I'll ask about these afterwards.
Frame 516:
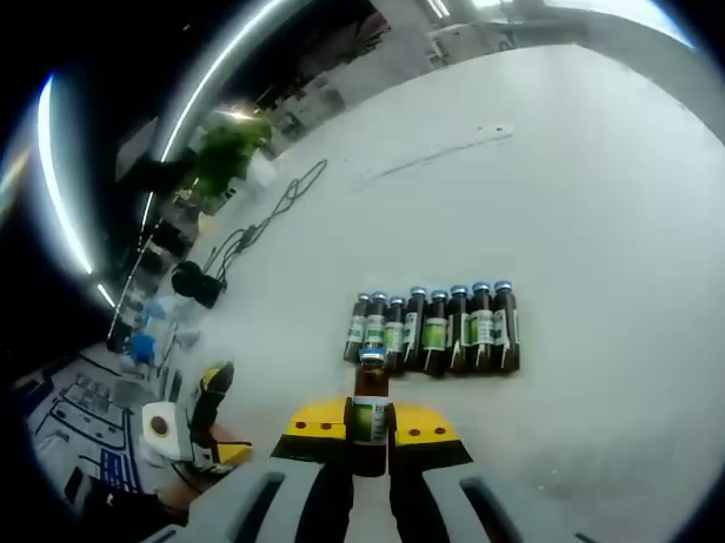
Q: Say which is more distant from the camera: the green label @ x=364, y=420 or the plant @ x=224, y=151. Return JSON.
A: {"value": "plant"}
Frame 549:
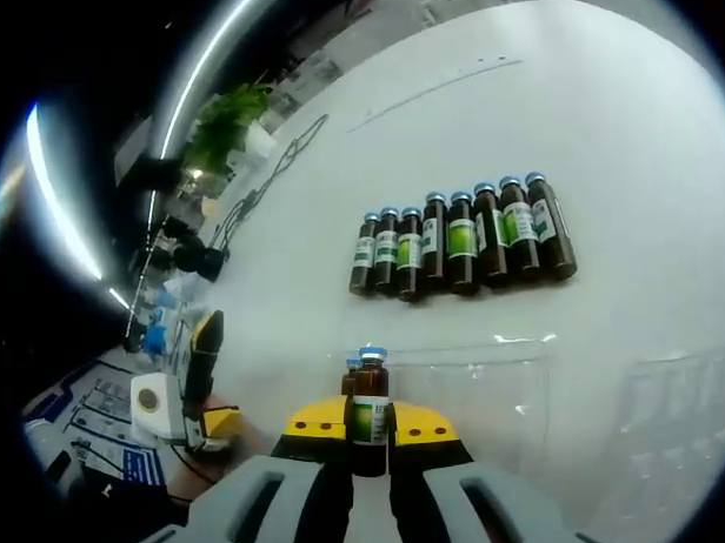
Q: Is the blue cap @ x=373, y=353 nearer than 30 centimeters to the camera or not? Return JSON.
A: {"value": true}
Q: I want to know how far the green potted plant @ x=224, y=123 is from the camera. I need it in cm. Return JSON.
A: {"value_cm": 57.2}
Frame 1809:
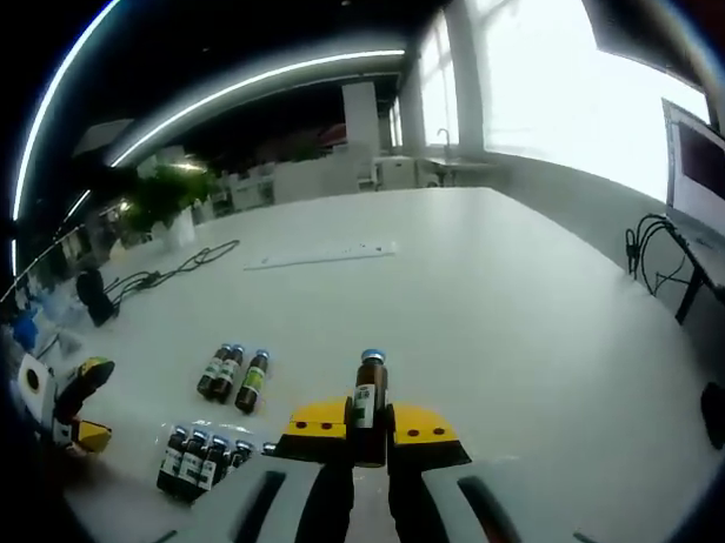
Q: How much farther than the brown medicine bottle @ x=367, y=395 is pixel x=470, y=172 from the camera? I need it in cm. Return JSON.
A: {"value_cm": 131.9}
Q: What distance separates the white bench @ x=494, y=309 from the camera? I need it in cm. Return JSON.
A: {"value_cm": 26.5}
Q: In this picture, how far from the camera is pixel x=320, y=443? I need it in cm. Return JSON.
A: {"value_cm": 6.6}
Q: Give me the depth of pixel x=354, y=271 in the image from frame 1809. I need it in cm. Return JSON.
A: {"value_cm": 39.5}
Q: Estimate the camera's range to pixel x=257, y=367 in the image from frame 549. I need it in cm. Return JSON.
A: {"value_cm": 26.2}
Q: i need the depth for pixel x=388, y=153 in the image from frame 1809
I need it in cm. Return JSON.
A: {"value_cm": 459.1}
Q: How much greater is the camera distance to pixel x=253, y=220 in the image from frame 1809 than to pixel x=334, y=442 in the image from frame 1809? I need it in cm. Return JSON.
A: {"value_cm": 78.6}
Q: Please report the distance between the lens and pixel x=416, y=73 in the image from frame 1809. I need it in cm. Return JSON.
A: {"value_cm": 300.8}
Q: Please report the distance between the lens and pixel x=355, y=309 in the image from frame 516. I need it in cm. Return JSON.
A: {"value_cm": 23.5}
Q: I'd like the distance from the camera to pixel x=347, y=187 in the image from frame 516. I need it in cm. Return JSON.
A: {"value_cm": 42.0}
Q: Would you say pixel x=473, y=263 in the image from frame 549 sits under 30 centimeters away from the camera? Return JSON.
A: {"value": true}
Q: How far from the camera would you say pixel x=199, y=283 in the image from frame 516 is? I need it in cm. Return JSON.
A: {"value_cm": 52.5}
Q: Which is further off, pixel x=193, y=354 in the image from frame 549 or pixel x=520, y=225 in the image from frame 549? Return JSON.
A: {"value": "pixel x=193, y=354 in the image from frame 549"}
